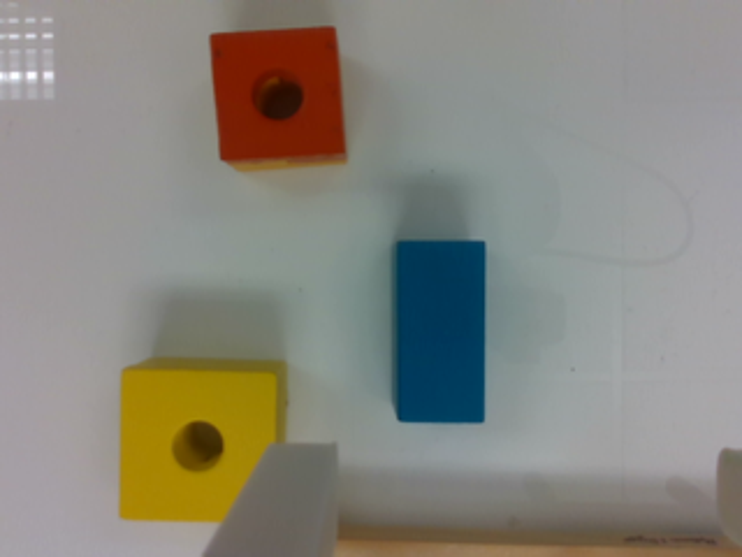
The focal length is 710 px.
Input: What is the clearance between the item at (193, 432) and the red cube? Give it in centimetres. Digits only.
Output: 6.4
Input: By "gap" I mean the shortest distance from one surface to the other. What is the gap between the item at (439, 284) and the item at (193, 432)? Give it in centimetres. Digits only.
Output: 3.8
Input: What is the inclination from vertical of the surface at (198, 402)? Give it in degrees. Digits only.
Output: 89
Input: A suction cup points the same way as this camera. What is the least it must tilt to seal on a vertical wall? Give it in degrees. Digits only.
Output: 87
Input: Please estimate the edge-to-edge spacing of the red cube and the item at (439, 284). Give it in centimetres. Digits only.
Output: 3.3
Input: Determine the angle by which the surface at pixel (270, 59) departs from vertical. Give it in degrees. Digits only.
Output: 88
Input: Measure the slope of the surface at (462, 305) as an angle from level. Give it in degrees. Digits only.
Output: 1
